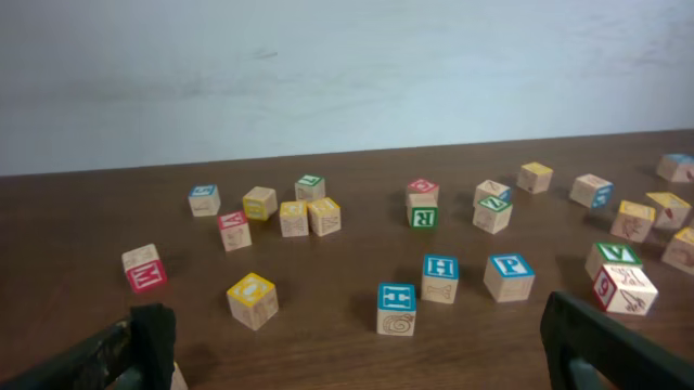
fingertips to the cube @ (510, 275)	26.0 cm
the block @ (396, 315) range from camera	27.9 cm
fingertip-to-block @ (396, 315) lateral offset	3.9 cm right
